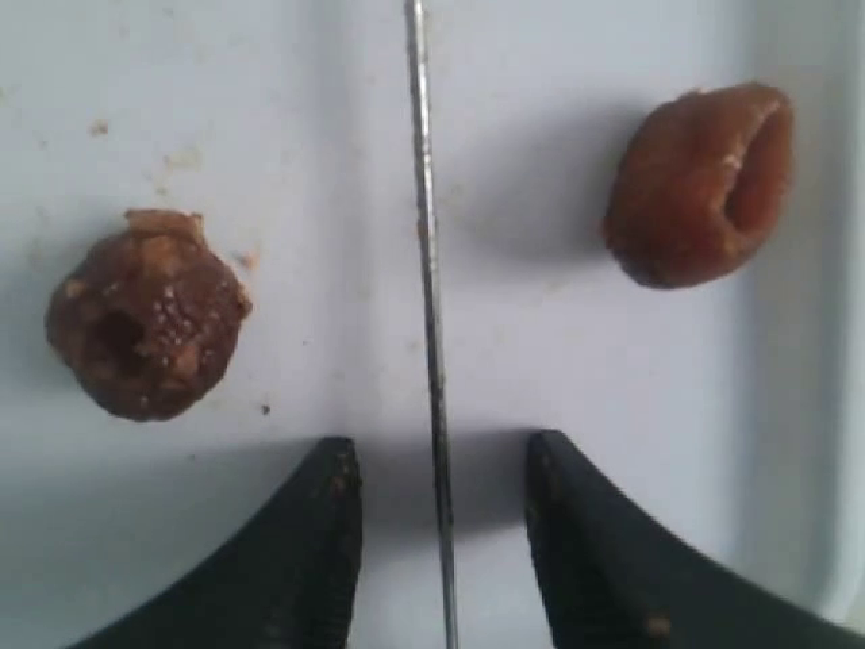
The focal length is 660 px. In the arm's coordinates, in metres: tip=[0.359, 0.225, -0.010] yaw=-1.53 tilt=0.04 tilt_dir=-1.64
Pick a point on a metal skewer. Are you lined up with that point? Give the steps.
Metal skewer: at (419, 75)
Spot straight below the gripper: (438, 480)
Offset right in the picture: about -0.005 m
Offset up in the picture: about 0.070 m
Picture right, in the arm's axes = (cos(yaw), sin(yaw)) = (cos(-1.53), sin(-1.53)) = (0.041, -0.999)
Picture up, in the arm's axes = (-sin(yaw), cos(yaw)) = (0.999, 0.041)
Move = offset right * picture right + offset up * picture up = -0.005 * (0.041, -0.999) + 0.070 * (0.999, 0.041) = (0.070, 0.008) m
Target = tip + move = (0.359, 0.225) + (0.070, 0.008) = (0.429, 0.233) m
Distance to move = sqrt(0.070^2 + 0.008^2) = 0.070 m
Lined up (within 0.02 m)? 0.070 >= 0.02, so no
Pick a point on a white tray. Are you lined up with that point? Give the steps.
White tray: at (257, 115)
Spot straight below the gripper: (438, 480)
Offset right in the picture: about -0.029 m
Offset up in the picture: about 0.063 m
Picture right, in the arm's axes = (cos(yaw), sin(yaw)) = (cos(-1.53), sin(-1.53)) = (0.041, -0.999)
Picture up, in the arm's axes = (-sin(yaw), cos(yaw)) = (0.999, 0.041)
Move = offset right * picture right + offset up * picture up = -0.029 * (0.041, -0.999) + 0.063 * (0.999, 0.041) = (0.062, 0.032) m
Target = tip + move = (0.359, 0.225) + (0.062, 0.032) = (0.421, 0.257) m
Distance to move = sqrt(0.062^2 + 0.032^2) = 0.070 m
Lined up (within 0.02 m)? 0.070 >= 0.02, so no
